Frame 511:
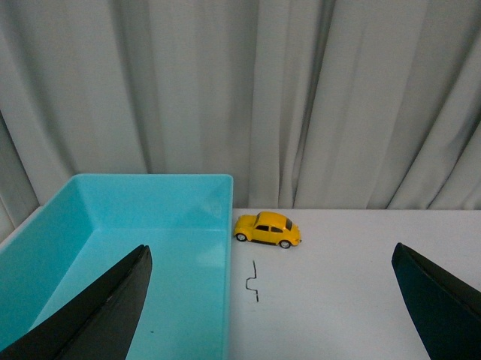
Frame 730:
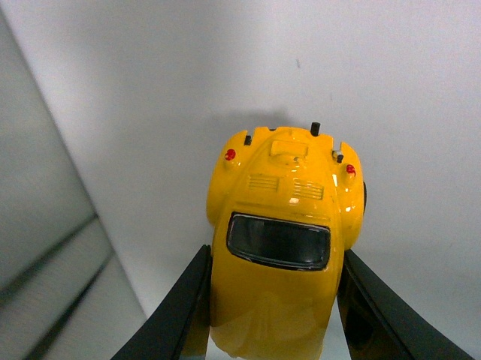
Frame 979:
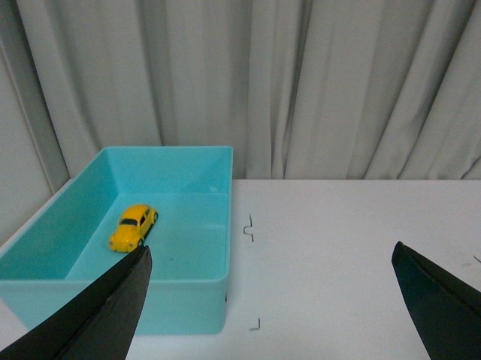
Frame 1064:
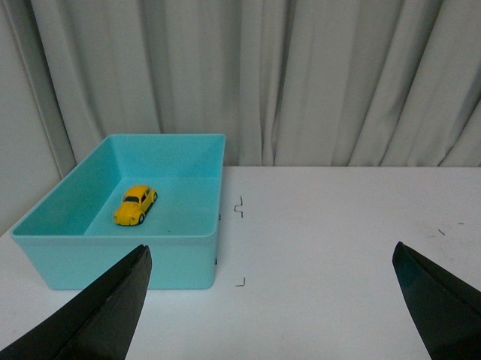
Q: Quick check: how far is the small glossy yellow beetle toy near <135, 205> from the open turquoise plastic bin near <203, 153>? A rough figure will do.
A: approx. 18 centimeters
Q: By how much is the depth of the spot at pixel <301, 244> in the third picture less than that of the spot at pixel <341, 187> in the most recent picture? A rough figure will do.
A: 16 centimeters
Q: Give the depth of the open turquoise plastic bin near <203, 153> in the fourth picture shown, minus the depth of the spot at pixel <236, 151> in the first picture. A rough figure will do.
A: 11 centimeters
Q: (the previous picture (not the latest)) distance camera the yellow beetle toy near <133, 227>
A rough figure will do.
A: approx. 44 centimeters
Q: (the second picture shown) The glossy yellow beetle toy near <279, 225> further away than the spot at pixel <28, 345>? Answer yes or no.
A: no
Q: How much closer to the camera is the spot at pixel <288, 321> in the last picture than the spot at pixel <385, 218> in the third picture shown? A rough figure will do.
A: 20 centimeters
